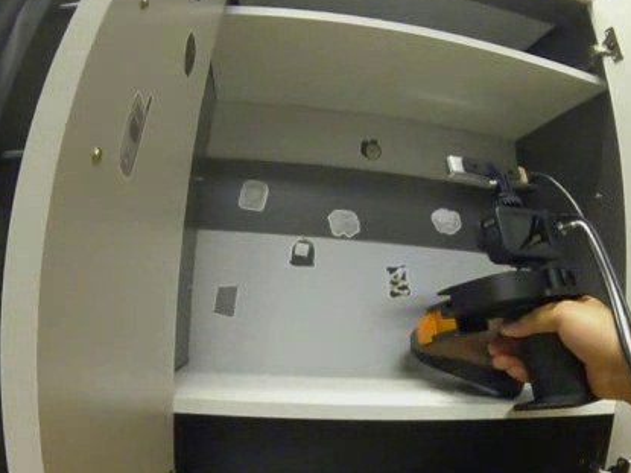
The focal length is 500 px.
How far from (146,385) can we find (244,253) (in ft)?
1.40

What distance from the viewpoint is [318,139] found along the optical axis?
0.75 metres

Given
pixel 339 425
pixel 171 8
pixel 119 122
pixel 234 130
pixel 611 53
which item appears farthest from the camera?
pixel 234 130

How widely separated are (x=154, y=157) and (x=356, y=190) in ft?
1.60

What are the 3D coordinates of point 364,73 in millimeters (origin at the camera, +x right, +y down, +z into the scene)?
(63, -257, 634)

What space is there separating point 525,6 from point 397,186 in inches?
15.56

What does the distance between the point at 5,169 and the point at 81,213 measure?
0.67 meters

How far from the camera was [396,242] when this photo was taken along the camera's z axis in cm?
74.4

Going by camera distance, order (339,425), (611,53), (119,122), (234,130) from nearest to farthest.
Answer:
(119,122), (611,53), (339,425), (234,130)

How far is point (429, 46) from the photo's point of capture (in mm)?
542

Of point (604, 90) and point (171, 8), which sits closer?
point (171, 8)

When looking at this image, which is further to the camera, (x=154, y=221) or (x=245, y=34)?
(x=245, y=34)

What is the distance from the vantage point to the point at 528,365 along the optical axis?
38.4cm

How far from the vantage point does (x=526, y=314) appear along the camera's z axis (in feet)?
1.29

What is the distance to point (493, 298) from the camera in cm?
39.0

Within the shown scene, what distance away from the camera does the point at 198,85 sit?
41.4cm

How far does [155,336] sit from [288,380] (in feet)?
0.92

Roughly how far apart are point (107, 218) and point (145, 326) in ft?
0.35

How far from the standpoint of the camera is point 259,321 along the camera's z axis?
0.69m

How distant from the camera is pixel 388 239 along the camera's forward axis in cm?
74.3

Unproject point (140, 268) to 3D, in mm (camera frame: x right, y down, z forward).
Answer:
(-103, 18, 273)

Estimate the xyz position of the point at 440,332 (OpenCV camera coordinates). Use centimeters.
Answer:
(13.0, 11.0, 48.4)

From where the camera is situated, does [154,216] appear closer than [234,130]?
Yes
